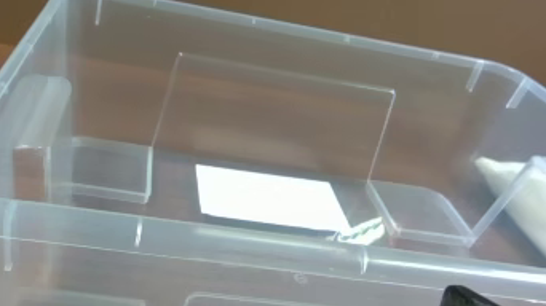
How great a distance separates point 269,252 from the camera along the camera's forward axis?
183mm

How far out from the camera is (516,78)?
44.7 centimetres

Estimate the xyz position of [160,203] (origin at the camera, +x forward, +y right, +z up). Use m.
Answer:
(0.386, -0.085, -0.038)

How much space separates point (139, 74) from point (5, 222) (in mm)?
254

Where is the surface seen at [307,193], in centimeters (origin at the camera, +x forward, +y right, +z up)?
(45.1, 2.7, -3.4)

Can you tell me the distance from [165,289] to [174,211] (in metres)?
0.198

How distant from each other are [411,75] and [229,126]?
155 millimetres

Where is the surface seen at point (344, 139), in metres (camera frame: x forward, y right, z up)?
(0.467, 0.060, 0.012)

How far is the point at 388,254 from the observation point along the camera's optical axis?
0.642ft

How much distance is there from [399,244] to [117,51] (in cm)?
26.7

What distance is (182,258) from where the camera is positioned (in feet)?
0.572

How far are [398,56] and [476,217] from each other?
0.156m

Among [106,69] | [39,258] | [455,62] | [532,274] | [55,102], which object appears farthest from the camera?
[455,62]

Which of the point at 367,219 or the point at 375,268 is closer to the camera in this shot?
the point at 375,268

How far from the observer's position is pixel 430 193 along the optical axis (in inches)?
20.16

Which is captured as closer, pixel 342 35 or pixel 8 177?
pixel 8 177

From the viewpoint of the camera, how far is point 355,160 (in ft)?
1.588

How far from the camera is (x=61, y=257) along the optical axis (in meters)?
0.168

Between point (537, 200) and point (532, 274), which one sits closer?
point (532, 274)

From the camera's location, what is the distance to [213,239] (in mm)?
177

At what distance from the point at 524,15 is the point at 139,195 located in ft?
1.700

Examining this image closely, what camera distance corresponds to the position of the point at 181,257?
173 millimetres

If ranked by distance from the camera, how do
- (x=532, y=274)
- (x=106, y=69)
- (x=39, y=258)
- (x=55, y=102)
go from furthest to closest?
(x=106, y=69) → (x=55, y=102) → (x=532, y=274) → (x=39, y=258)
